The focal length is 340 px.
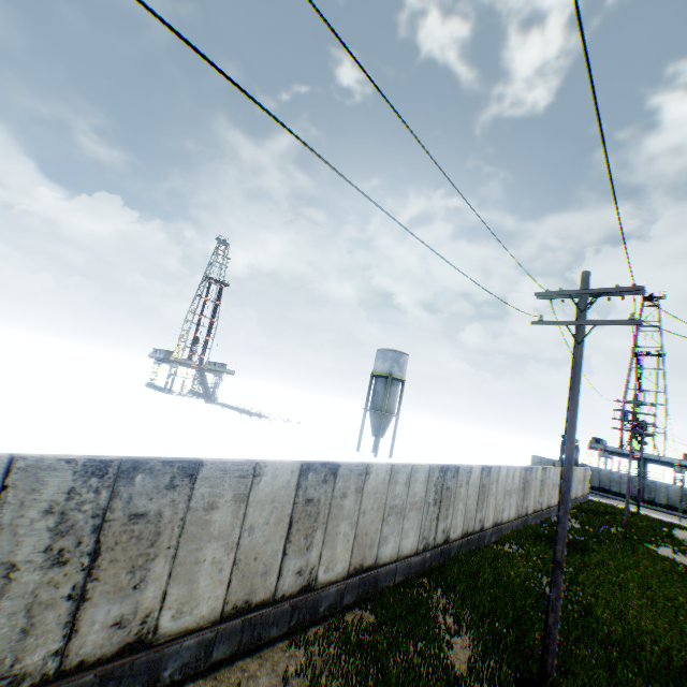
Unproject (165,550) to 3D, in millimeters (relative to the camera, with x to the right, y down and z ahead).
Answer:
(-2950, 3431, 5703)

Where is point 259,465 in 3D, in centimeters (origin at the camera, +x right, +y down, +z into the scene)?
(-171, 247, 697)

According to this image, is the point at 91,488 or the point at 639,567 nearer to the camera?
the point at 91,488

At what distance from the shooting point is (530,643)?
29.2 ft

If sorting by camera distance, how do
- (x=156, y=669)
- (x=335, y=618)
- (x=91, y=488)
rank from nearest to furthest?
(x=91, y=488) → (x=156, y=669) → (x=335, y=618)

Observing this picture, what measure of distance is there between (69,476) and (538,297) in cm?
1115

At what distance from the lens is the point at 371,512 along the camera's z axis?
32.0 feet

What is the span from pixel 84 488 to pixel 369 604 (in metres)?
8.29

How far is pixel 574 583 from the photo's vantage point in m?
13.8

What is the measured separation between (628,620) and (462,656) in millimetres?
7258

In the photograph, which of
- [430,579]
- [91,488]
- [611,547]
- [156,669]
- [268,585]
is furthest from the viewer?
[611,547]

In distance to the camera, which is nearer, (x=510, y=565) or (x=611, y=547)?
(x=510, y=565)

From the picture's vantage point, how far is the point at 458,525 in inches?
552

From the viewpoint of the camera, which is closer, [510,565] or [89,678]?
[89,678]

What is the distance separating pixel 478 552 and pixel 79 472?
15.9m

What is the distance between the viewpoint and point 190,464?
595 cm

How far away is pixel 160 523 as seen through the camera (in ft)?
18.5

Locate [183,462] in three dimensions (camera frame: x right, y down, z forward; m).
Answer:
(-2.74, 2.02, 5.86)

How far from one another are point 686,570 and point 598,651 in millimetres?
16231

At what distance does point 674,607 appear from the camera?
1285 cm

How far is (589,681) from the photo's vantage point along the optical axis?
26.1 feet

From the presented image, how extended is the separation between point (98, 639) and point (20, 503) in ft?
8.02

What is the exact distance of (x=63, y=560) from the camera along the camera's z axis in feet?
15.5
